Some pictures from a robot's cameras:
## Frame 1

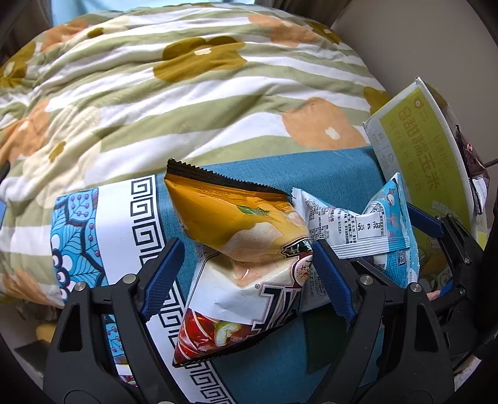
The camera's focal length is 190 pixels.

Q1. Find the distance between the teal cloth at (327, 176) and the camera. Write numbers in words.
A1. nineteen centimetres

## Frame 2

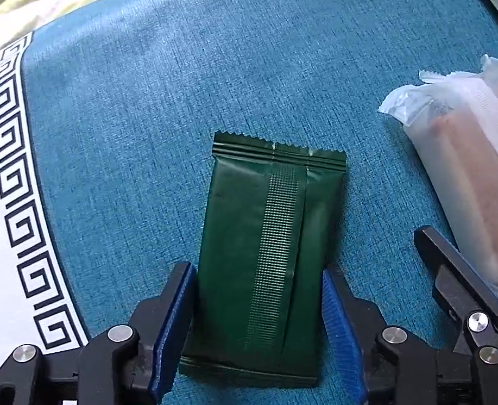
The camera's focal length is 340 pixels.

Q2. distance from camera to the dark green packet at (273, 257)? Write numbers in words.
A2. eleven centimetres

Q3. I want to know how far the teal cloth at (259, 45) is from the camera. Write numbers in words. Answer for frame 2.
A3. thirteen centimetres

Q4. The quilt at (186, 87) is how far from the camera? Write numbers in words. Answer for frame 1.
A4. thirty-seven centimetres

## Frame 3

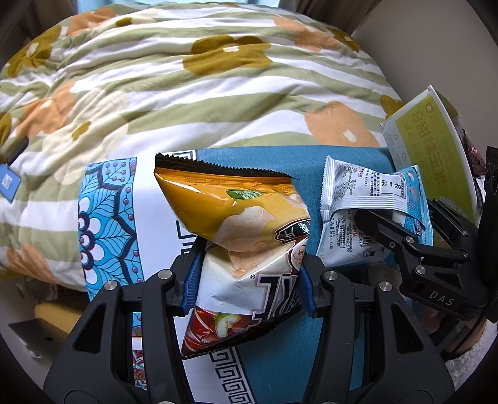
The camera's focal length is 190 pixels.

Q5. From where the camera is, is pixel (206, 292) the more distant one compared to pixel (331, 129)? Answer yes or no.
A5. no

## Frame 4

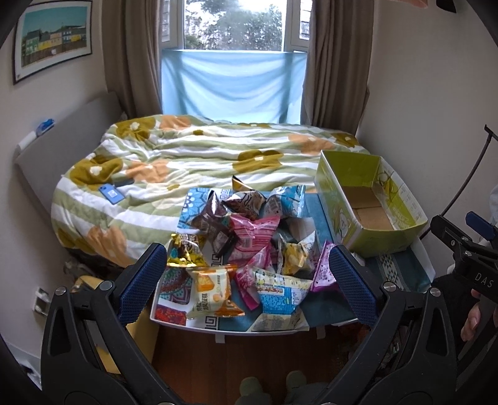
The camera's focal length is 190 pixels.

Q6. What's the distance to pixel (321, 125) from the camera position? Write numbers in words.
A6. one hundred forty-eight centimetres

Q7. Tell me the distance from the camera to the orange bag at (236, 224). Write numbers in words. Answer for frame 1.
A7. eight centimetres

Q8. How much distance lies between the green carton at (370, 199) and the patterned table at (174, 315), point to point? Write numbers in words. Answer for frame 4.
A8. sixty-two centimetres

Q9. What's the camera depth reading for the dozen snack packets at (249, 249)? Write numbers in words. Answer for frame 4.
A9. thirty-seven centimetres

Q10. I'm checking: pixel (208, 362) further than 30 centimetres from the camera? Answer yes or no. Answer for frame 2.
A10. no

